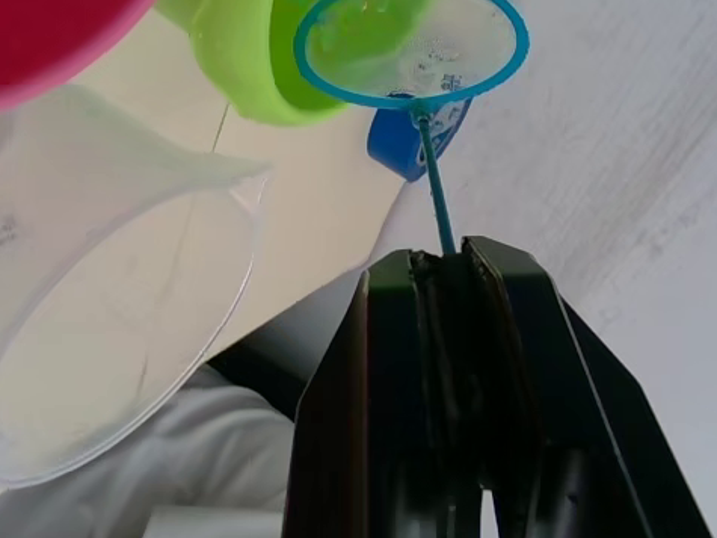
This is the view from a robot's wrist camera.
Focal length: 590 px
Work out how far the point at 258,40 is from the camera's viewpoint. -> approx. 18.2 cm
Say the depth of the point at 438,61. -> approx. 18.4 cm
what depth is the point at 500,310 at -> approx. 6.7 cm
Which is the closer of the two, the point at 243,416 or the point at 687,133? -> the point at 687,133
